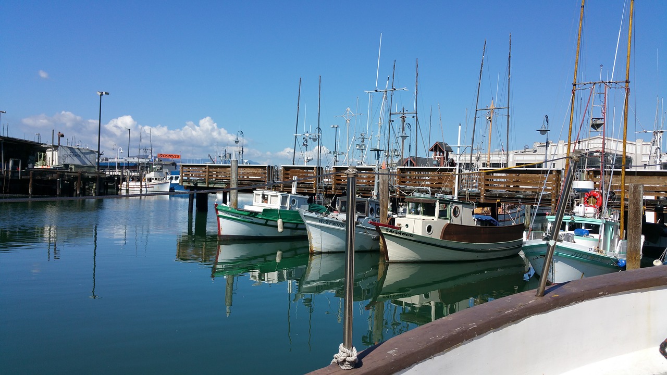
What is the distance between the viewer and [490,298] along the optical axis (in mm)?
13039

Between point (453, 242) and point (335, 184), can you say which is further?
point (335, 184)

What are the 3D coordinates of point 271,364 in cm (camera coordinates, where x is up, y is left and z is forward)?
(-286, 100, 718)

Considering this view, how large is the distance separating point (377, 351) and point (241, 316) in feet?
23.6

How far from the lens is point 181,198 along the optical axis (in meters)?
70.4

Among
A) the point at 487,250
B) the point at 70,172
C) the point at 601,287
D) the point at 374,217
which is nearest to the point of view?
the point at 601,287

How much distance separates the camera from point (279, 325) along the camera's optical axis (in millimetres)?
9320

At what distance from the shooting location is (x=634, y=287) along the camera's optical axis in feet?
13.7

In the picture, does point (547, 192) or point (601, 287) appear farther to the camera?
point (547, 192)

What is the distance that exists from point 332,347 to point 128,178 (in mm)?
58192

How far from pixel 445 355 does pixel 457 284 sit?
12.2 m

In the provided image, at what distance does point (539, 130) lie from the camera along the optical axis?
23.3 metres

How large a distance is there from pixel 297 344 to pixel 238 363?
137 cm

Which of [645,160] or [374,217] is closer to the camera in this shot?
[374,217]

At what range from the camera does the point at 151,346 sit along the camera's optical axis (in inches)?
309

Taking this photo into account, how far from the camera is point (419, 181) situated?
25.8m

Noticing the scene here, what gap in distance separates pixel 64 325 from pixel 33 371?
220 cm

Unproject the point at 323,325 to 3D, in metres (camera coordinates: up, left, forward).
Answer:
(-2.96, 0.21, 9.54)

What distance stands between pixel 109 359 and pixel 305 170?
75.9 feet

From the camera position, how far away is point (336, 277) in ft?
49.8

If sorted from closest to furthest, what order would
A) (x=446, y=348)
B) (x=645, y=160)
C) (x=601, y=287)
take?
(x=446, y=348), (x=601, y=287), (x=645, y=160)

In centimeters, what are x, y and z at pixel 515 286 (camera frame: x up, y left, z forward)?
(-329, -601, 1474)

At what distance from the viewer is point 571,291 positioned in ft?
13.0
